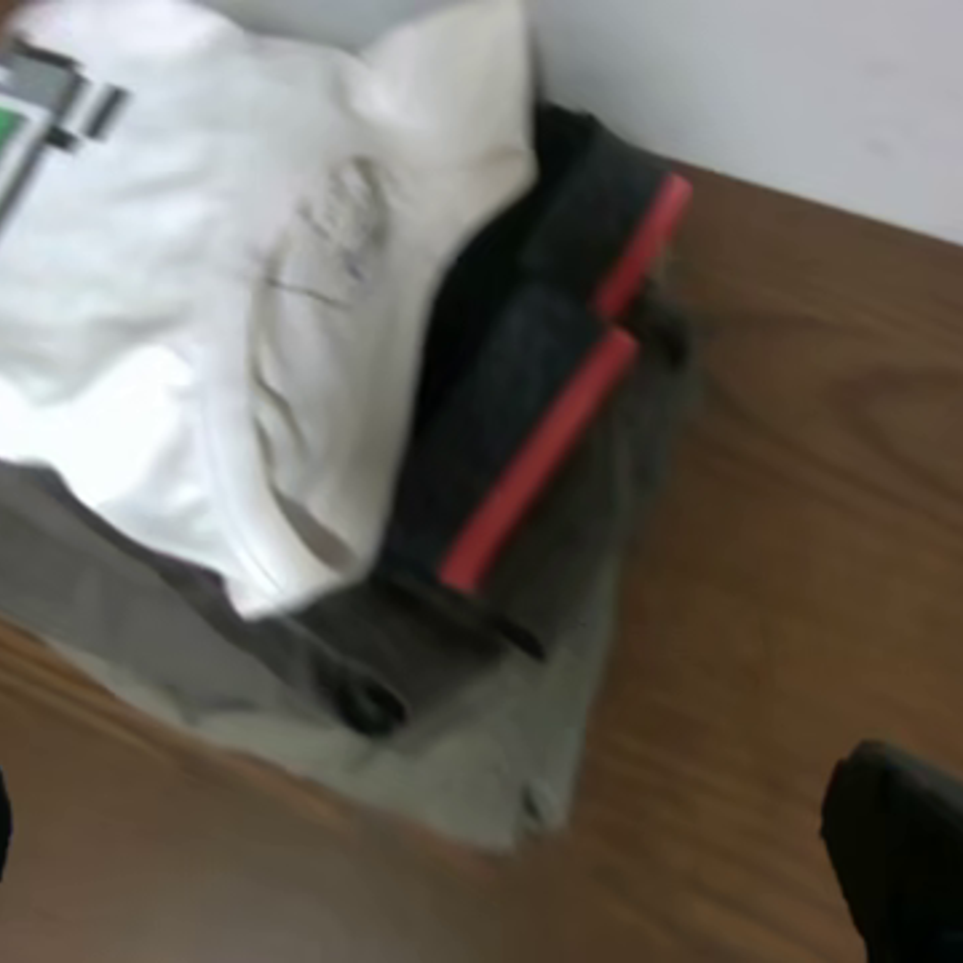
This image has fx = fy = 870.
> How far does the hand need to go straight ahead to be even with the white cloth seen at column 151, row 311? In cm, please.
21.3 centimetres
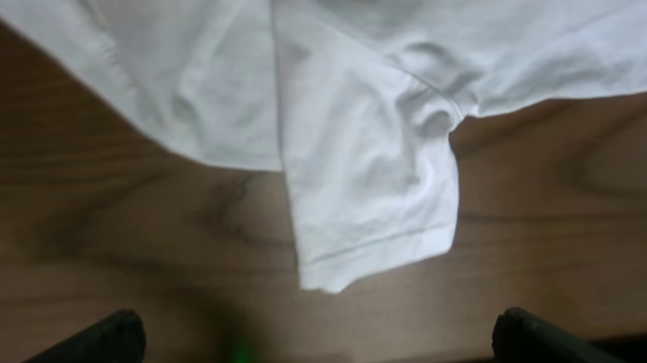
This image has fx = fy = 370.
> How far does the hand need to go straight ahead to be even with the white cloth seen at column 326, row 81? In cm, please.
11.6 centimetres
